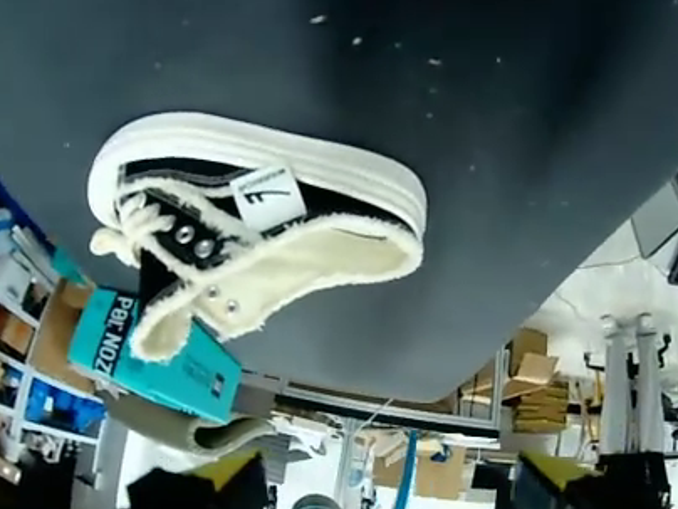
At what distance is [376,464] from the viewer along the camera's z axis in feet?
5.056

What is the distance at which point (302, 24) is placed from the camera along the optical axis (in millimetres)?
151

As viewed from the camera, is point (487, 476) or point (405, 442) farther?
point (487, 476)

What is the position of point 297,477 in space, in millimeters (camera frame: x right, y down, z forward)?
(-448, 2051, 2809)

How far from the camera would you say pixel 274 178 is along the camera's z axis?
0.194 meters

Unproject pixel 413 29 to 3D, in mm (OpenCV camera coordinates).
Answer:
(30, -110, 141)

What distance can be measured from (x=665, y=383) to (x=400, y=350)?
3.156 m

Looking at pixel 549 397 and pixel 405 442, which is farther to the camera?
pixel 549 397

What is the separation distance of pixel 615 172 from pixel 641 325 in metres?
1.991

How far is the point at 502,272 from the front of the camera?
27.7 centimetres

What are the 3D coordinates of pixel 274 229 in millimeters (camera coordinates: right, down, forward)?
(-35, -14, 188)

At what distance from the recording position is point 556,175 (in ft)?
0.600

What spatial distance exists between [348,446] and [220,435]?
101.5 cm

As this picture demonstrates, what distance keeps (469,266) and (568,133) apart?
0.493 feet

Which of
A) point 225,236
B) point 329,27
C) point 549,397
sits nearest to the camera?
point 329,27

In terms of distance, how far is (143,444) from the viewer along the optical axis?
117.63 inches

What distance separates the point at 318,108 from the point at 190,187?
0.287 feet

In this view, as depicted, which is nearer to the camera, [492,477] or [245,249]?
[245,249]

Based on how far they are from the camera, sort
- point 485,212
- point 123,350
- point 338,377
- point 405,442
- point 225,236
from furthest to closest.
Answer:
point 405,442 → point 338,377 → point 123,350 → point 485,212 → point 225,236

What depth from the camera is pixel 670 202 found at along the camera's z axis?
631 millimetres

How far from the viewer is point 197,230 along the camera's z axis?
0.615ft

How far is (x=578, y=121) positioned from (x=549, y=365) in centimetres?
197.5

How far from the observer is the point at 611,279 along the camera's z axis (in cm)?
126.2
